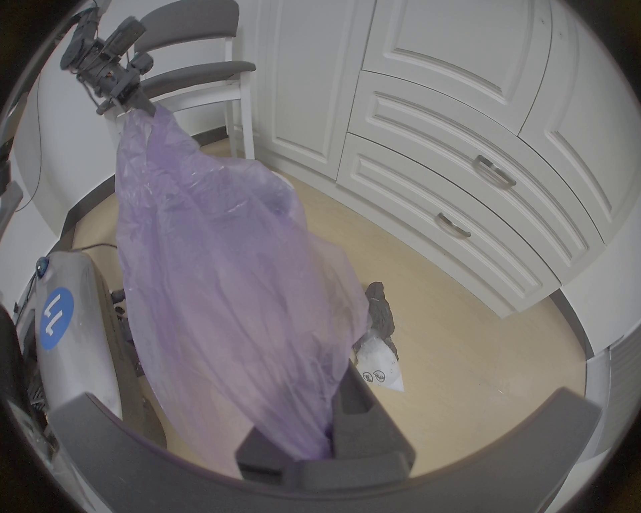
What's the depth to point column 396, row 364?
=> 273 millimeters
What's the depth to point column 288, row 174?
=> 728 millimeters
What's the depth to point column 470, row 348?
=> 367 millimeters
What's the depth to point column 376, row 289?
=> 342 millimeters
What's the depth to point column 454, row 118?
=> 256 millimeters
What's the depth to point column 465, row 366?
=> 337 millimeters
